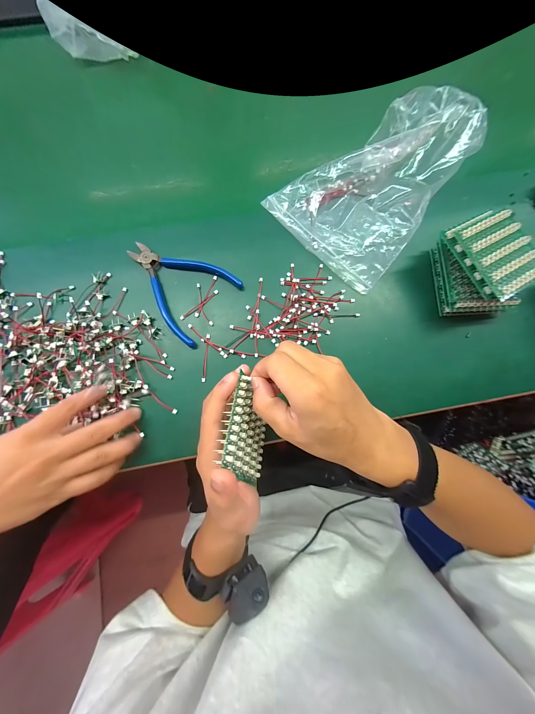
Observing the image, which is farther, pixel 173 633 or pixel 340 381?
pixel 173 633

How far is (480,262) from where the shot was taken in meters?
0.257

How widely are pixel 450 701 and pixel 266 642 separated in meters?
0.146

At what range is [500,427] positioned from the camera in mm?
640

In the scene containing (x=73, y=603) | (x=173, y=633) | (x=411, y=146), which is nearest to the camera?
(x=173, y=633)

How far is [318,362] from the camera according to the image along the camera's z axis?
7.12 inches

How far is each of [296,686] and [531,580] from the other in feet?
0.693

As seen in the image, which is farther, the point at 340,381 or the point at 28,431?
the point at 28,431

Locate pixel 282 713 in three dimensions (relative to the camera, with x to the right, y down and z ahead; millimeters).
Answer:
(12, 270, 184)

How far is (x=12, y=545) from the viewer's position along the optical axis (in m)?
0.445

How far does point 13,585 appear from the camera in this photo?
45.6 centimetres

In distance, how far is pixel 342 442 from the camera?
17.7 cm

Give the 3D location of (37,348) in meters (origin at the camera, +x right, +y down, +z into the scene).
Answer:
(-0.275, -0.011, 0.290)

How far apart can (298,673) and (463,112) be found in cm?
57.2

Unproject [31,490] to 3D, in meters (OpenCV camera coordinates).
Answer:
(-0.207, 0.117, 0.213)

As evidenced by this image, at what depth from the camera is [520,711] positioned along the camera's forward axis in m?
0.160

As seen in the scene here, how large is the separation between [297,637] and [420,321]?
372 mm

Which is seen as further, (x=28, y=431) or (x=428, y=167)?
(x=428, y=167)

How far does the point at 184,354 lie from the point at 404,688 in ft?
1.157

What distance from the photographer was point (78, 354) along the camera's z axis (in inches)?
11.22

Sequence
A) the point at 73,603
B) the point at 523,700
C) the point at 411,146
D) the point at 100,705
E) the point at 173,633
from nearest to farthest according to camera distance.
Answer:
1. the point at 523,700
2. the point at 100,705
3. the point at 173,633
4. the point at 411,146
5. the point at 73,603

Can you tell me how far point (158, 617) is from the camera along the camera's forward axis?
0.857 feet

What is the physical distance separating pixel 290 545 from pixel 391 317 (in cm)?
35.2
